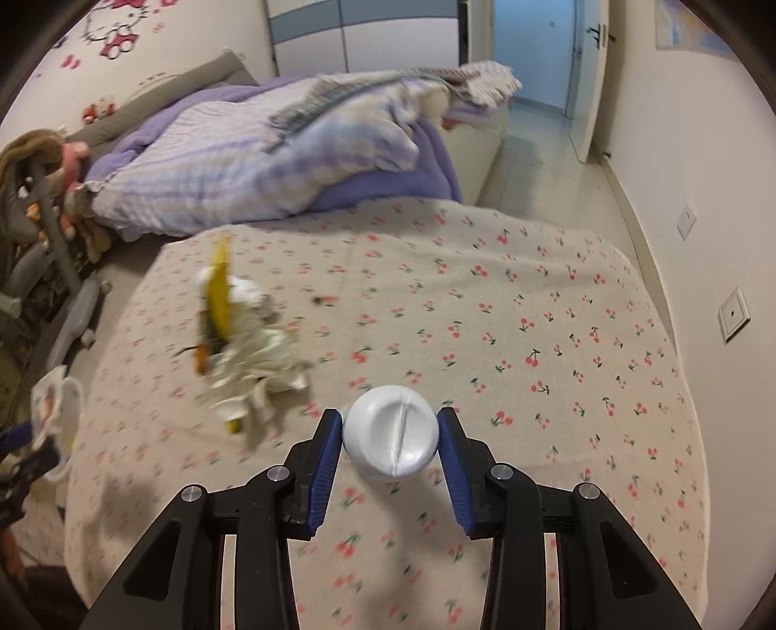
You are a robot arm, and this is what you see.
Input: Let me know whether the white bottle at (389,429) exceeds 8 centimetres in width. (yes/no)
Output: No
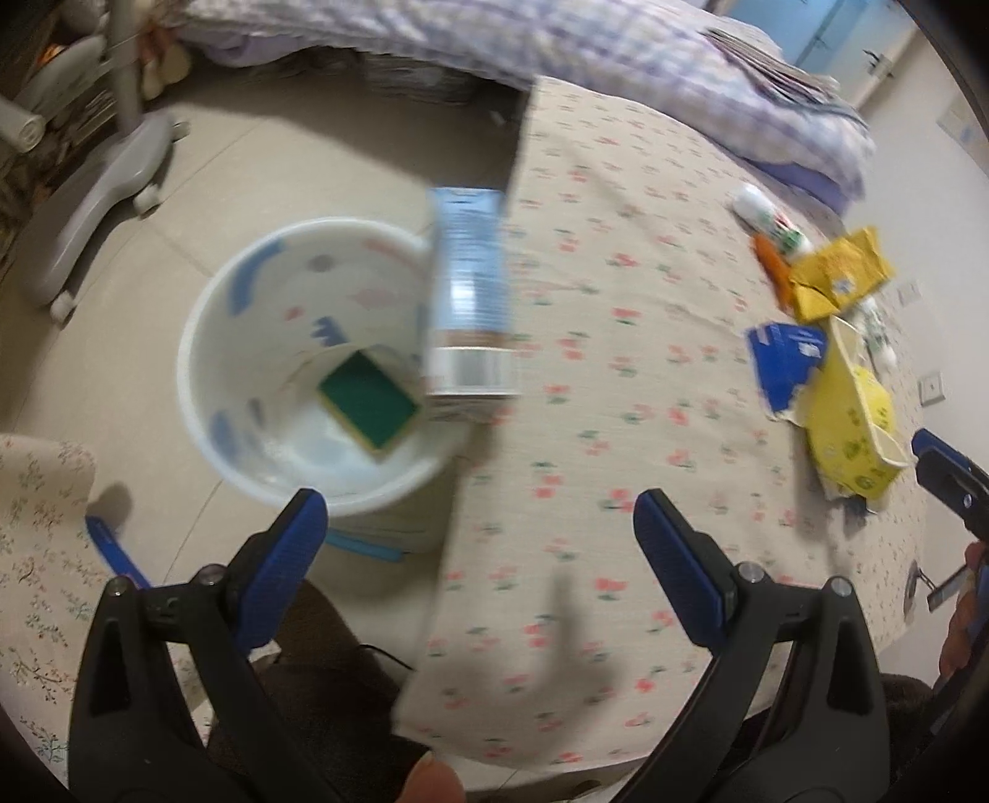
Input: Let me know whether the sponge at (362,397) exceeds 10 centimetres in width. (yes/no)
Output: No
